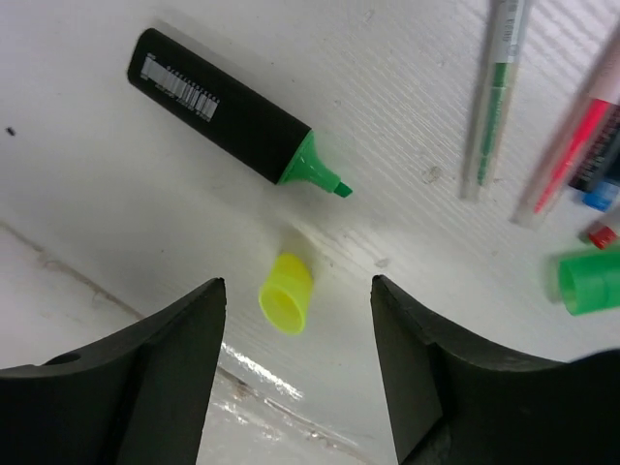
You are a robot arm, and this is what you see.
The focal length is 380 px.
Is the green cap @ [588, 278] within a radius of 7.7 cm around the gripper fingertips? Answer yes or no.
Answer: No.
